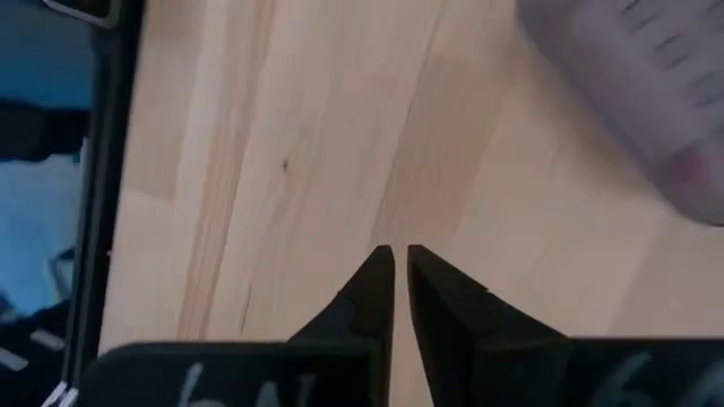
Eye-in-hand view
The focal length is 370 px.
* **closer: the point at x=462, y=282 or the point at x=46, y=131:** the point at x=462, y=282
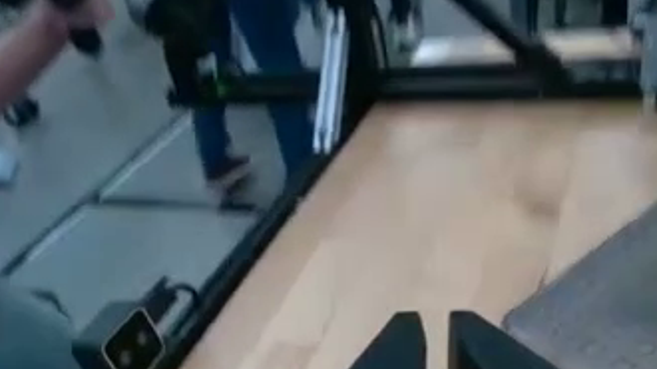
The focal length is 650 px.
* **closer: the point at x=544, y=274 or the point at x=349, y=90:** the point at x=544, y=274
